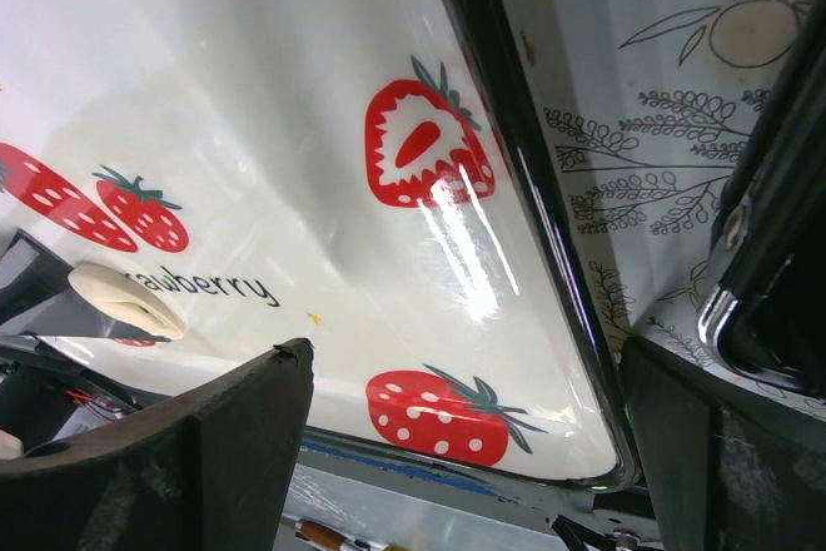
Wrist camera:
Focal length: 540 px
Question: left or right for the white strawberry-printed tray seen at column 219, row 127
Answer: Left

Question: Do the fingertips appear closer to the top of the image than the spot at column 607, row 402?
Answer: Yes

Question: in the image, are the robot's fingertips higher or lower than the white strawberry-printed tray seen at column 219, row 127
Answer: Lower

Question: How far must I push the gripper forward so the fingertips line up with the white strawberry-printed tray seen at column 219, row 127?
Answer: 3.4 cm

